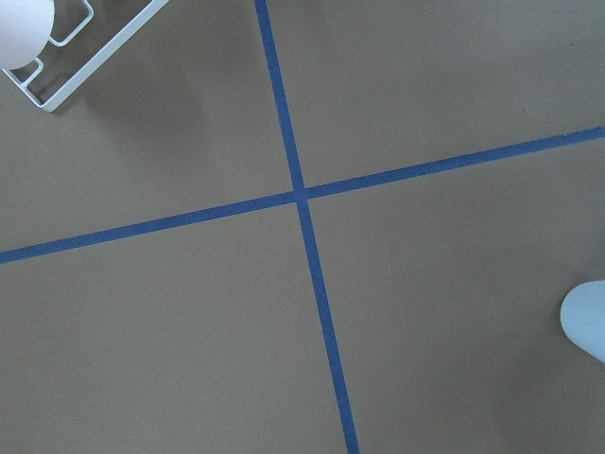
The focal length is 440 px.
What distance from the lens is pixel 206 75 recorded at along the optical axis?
15.35 inches

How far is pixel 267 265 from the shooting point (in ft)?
1.259

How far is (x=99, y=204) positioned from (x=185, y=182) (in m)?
0.079

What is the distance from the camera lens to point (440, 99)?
0.383 m

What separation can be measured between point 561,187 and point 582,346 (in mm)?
133

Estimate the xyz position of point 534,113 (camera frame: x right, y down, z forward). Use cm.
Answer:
(20.0, -10.0, 38.0)

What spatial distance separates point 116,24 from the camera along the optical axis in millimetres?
392

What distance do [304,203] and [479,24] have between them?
219 millimetres

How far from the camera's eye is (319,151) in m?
0.385

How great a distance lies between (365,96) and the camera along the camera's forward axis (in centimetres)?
38.5

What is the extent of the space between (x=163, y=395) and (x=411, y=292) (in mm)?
234

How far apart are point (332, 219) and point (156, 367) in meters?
0.201

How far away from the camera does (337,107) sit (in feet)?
1.265

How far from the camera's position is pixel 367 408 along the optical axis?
14.88 inches

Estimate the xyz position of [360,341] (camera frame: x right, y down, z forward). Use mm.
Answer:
(50, 97, 380)

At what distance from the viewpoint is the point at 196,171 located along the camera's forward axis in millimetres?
388

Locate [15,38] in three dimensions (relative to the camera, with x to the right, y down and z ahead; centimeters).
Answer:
(-19.1, -12.7, 29.1)

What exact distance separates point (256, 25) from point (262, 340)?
0.278m
